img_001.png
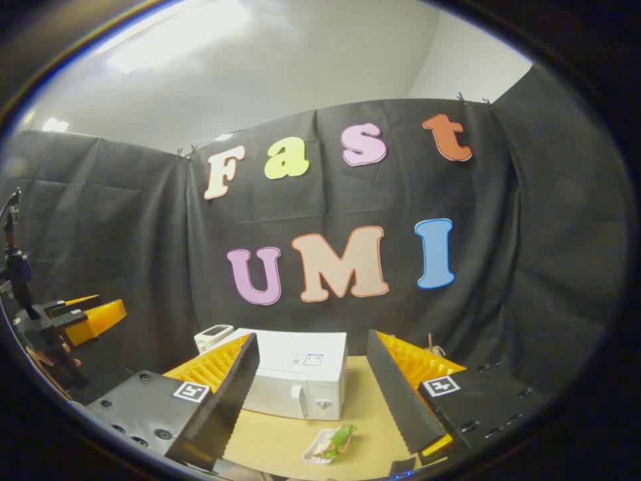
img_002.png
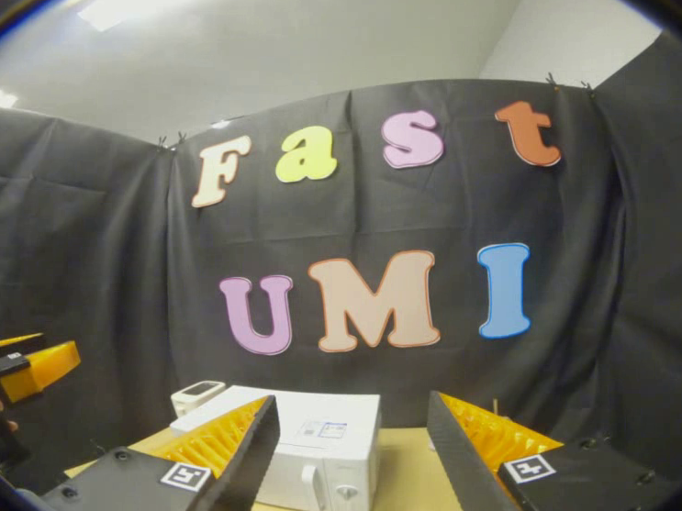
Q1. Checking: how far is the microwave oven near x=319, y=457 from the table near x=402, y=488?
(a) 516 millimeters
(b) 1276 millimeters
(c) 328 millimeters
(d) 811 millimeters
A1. c

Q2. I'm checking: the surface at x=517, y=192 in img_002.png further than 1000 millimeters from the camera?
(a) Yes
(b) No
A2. b

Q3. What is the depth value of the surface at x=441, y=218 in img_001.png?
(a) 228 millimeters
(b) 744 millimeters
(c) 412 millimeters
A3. b

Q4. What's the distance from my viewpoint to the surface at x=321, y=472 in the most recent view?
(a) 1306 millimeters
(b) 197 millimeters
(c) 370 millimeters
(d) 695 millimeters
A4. c

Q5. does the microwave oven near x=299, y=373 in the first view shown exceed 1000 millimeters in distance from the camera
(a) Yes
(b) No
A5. b

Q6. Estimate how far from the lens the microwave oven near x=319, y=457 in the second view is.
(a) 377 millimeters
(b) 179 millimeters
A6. a

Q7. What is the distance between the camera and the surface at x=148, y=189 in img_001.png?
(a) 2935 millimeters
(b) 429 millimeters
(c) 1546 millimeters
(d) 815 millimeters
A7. d

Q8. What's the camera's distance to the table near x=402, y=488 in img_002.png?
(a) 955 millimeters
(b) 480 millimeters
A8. b

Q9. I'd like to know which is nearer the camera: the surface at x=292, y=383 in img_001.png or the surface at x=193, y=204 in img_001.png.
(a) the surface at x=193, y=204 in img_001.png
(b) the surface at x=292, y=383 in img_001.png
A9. b

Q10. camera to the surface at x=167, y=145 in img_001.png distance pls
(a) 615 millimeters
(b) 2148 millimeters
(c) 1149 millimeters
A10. c

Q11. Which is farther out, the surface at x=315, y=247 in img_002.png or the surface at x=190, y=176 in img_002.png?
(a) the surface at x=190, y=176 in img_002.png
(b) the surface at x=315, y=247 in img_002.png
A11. a

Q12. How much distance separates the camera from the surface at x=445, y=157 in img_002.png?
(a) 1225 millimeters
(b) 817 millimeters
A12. b

